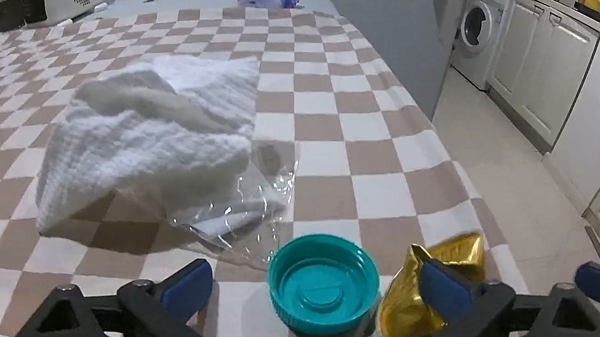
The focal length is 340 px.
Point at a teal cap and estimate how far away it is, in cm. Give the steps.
Position in the image: (323, 291)
Opposite edges: (268, 284), (378, 284)
Size in the image = 378 - 268 = 110 px
Real size ~ 4.7 cm
Depth = focal length * real size / size in the image = 340 * 4.7 / 110 = 14.5 cm
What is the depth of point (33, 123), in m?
0.243
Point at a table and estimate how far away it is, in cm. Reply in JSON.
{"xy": [341, 123], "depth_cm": 28.3}
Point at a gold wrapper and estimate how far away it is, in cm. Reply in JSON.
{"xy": [415, 300], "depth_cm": 12.7}
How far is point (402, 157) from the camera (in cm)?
25.2
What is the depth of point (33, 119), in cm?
24.7
